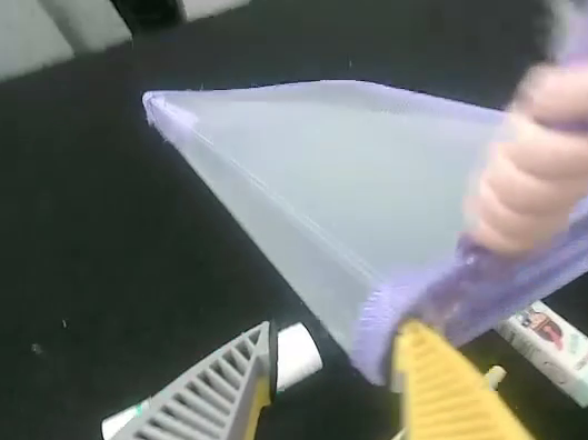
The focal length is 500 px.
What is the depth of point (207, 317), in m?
0.24
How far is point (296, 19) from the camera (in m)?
0.41
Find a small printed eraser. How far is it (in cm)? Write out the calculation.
Location: (548, 339)
Opposite edges: (541, 372), (577, 330)
Apparent span = √((577 − 541)² + (372 − 330)²) = 55 px
Actual span ≈ 2.3 cm
Depth = focal length × actual span ÷ apparent span = 500 × 2.3 ÷ 55 = 20.9 cm
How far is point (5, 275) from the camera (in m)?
0.27
